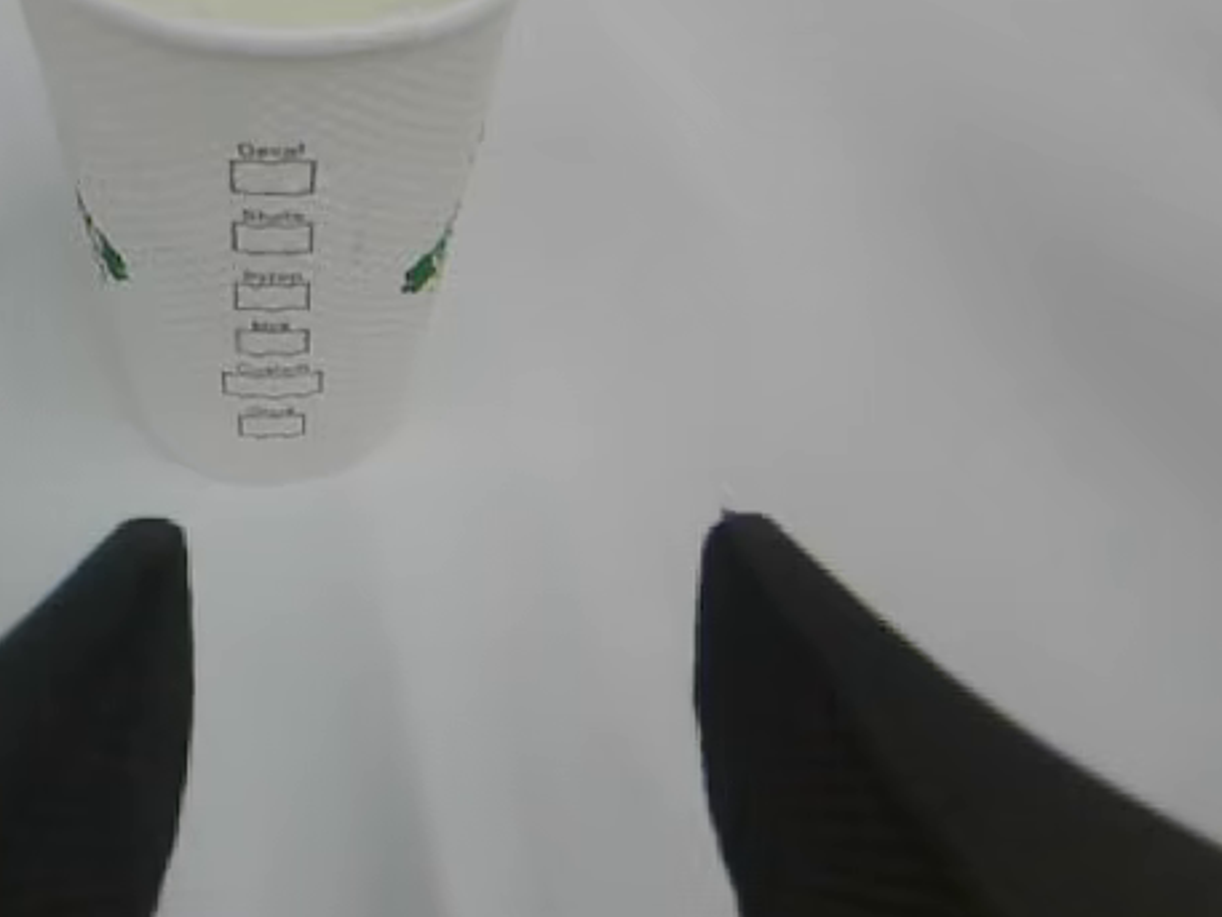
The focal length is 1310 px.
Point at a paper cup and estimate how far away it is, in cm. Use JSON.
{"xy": [266, 102], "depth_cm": 17.4}
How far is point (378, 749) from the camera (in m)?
0.221
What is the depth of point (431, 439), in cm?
27.0
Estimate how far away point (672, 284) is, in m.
0.308
